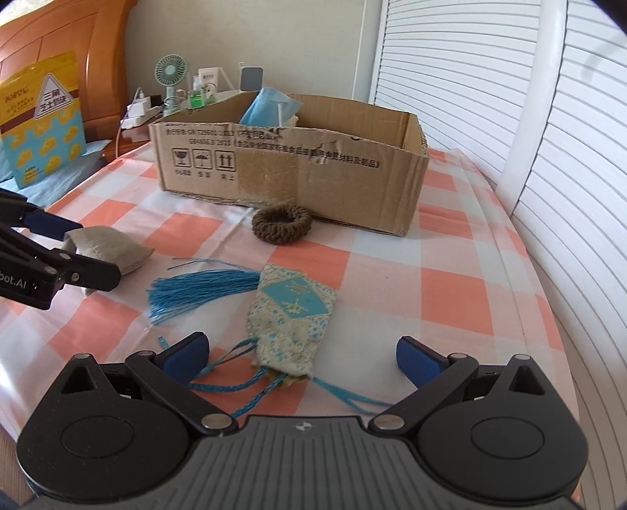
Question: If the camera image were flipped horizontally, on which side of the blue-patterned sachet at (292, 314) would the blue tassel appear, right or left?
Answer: right

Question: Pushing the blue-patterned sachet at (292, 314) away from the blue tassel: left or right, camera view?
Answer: right

